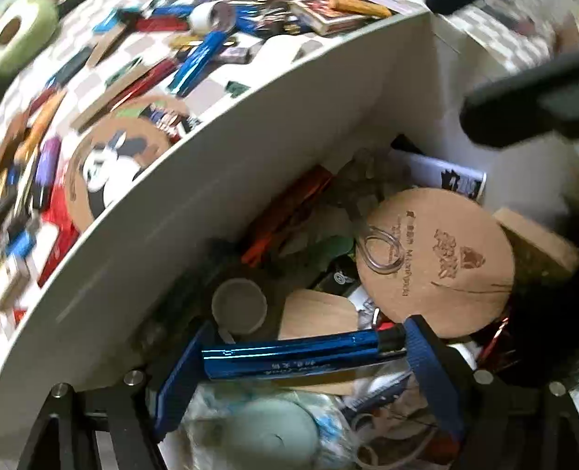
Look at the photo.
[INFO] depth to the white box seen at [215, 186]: 0.097 m.
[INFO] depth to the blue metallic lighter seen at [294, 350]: 0.096 m.
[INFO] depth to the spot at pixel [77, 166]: 0.169 m.
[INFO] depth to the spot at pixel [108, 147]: 0.172 m.
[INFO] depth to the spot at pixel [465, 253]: 0.138 m.
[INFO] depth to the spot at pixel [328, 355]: 0.096 m.
